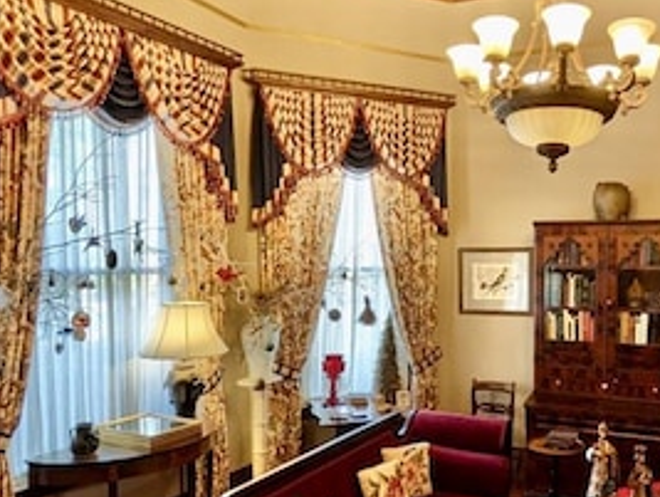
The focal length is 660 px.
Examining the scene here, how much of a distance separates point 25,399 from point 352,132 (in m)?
2.70

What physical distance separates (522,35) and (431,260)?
1.89 metres

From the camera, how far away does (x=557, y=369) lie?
474 cm

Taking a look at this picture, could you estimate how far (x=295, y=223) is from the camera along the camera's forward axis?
16.1ft

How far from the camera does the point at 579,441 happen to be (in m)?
4.23

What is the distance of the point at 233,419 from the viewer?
4.81m

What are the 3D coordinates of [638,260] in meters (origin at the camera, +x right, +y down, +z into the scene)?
(2.24, 0.09, 4.44)

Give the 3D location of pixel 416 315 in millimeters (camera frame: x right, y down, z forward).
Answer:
(719, 538, 5215)

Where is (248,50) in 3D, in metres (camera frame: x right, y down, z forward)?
(-0.49, -1.36, 4.98)

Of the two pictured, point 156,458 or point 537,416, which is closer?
point 156,458

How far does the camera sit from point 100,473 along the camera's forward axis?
3522 mm

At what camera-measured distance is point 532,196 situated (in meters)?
5.16

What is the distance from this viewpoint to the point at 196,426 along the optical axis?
3.94m

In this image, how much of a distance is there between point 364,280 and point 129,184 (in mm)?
1877

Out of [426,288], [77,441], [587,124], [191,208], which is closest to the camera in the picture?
[587,124]

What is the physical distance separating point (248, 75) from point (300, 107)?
1.28 ft

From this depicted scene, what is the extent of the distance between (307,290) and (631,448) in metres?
2.60

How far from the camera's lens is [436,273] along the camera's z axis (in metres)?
5.35

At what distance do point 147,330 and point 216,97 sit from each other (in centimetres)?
152

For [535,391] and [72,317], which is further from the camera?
[535,391]

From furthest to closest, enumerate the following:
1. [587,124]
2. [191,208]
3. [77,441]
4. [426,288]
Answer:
[426,288] → [191,208] → [77,441] → [587,124]

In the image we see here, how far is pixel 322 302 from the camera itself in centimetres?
514
